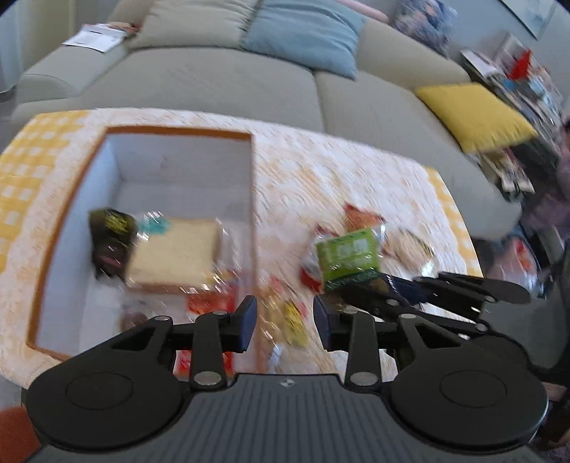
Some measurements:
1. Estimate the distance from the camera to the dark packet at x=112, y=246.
28.2 centimetres
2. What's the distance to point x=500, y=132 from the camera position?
72.5 centimetres
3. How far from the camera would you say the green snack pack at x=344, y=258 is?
18.6 centimetres
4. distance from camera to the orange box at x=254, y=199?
26.8 centimetres
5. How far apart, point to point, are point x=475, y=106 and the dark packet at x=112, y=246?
126.6 centimetres
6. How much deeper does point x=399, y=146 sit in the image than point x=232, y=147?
32.9 centimetres
